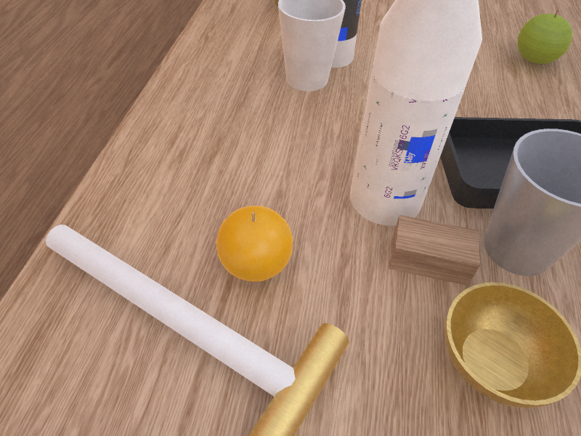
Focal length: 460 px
### What is the distance between the hammer at (216, 336) and the point at (421, 112), measured point to point?
236 millimeters

### Depth to the cup at (309, 40), please.
548 millimeters

### From this vantage point, how far off is the point at (393, 190)?
429 millimeters

### Estimate the distance from the camera to the hammer at (216, 336).
357 millimeters

### Please report the distance between the lens and the bowl at (512, 345).
381 millimeters

### Seen from the camera, which is farther off, the point at (397, 263) or the point at (384, 30)?
the point at (397, 263)

### For the point at (421, 112) and the point at (118, 198), which is farther from the camera?
the point at (118, 198)

